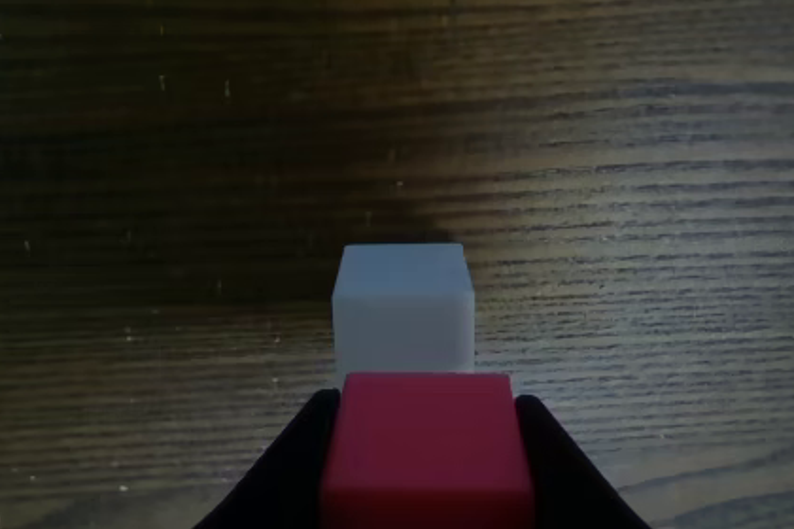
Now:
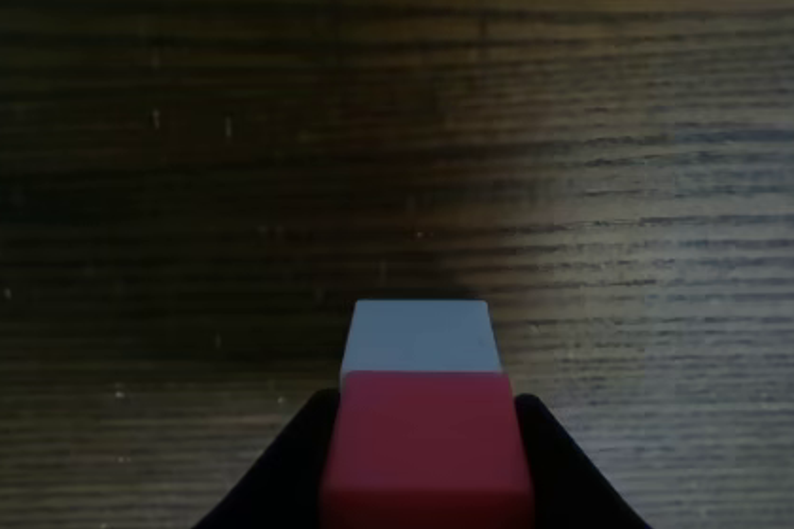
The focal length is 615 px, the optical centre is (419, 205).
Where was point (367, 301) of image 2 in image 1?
[354, 248]
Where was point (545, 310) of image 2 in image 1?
[514, 251]
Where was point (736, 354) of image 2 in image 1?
[686, 288]
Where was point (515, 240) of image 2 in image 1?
[485, 188]
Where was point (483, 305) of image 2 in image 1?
[459, 248]
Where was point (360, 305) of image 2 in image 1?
[347, 253]
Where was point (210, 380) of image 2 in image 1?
[213, 323]
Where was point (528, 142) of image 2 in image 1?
[495, 98]
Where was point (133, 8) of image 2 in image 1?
out of view
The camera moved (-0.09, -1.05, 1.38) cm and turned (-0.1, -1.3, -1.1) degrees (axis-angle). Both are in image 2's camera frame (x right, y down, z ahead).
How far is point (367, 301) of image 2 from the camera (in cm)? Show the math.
Match in image 1: (354, 248)
Lens distortion: small
Corrected for the turn = (354, 248) rotated by (0.1, 1.3, 1.1) degrees = (367, 246)
Shift in y = 246 - 301 = -55 px
Pixels from centre = 246 - 205 = 41 px
Depth = (focal length × move down - pixels from centre × move ahead) / shift = (615 × (-1.05) - 41 × 1.38) / (-55) = (-645.75 - 56.58) / (-55) = -702.33 / (-55) = 12.8 cm
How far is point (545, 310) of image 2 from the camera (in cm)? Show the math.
Match in image 1: (514, 251)
Lens distortion: small
Corrected for the turn = (514, 251) rotated by (0.1, 1.3, 1.1) degrees = (527, 252)
Shift in y = 252 - 310 = -58 px
Pixels from centre = 252 - 205 = 47 px
Depth = (focal length × move down - pixels from centre × move ahead) / shift = (615 × (-1.05) - 47 × 1.38) / (-58) = (-645.75 - 64.86) / (-58) = -710.61 / (-58) = 12.3 cm
